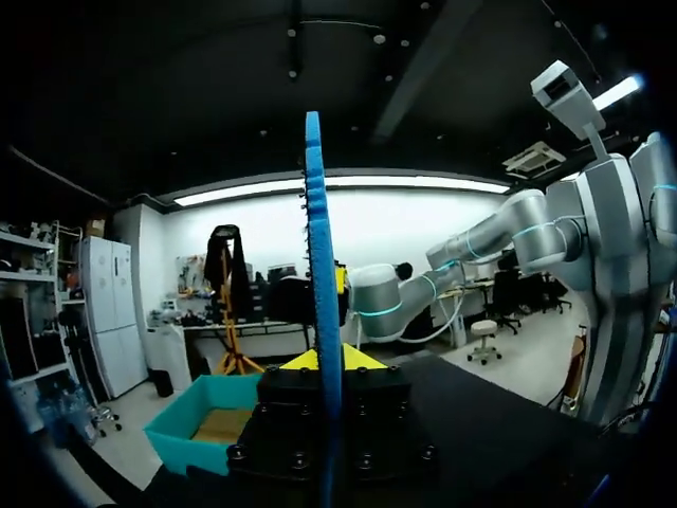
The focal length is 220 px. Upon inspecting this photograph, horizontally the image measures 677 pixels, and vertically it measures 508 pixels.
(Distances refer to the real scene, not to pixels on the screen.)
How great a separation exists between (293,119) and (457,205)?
3.153m

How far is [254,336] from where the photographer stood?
2984mm

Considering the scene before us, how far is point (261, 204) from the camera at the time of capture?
10.601 ft

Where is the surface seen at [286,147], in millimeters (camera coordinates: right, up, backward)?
(-744, 1650, -2947)

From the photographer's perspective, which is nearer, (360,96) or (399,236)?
(360,96)

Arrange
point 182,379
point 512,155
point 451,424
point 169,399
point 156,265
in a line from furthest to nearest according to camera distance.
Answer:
point 512,155 → point 156,265 → point 182,379 → point 169,399 → point 451,424

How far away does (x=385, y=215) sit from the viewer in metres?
3.399

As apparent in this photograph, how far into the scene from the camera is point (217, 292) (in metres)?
2.209

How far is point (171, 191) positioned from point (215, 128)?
1.207m

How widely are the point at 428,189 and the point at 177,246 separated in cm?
437.0

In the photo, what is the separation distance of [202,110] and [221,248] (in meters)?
1.770

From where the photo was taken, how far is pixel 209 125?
2.248 m

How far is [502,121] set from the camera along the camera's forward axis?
7.652ft

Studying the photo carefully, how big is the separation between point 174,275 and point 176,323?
2.878ft

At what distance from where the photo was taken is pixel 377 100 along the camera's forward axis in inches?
87.79

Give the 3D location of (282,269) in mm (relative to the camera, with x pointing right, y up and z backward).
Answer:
(-686, -124, -2805)

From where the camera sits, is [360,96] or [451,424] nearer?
[451,424]

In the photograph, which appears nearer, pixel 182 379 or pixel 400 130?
pixel 182 379

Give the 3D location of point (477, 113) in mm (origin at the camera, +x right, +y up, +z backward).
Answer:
(2121, 2194, -2324)

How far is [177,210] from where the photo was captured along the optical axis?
119.15 inches

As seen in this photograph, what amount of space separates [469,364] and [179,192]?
4581 mm

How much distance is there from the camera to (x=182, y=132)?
2.177 metres

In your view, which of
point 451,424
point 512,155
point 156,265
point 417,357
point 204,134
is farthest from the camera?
point 512,155
